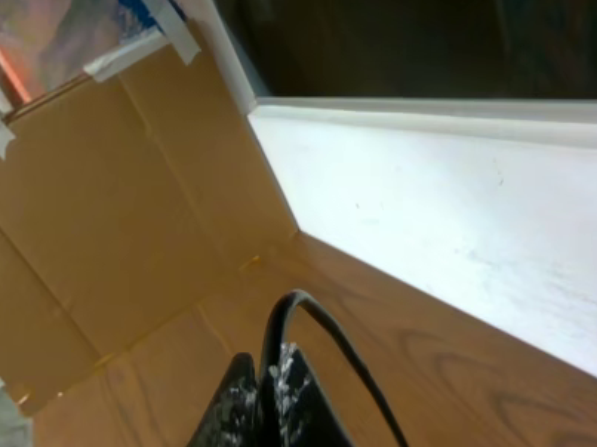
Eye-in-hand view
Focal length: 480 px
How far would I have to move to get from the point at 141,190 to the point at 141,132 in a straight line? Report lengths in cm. approx. 13.4 centimeters
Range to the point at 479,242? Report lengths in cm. approx. 70.7 centimeters
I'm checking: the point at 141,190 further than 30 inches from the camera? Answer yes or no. yes
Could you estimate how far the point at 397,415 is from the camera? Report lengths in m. approx. 0.735 meters
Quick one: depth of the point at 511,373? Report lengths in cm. approx. 72.4 centimeters
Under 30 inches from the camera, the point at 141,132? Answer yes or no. no
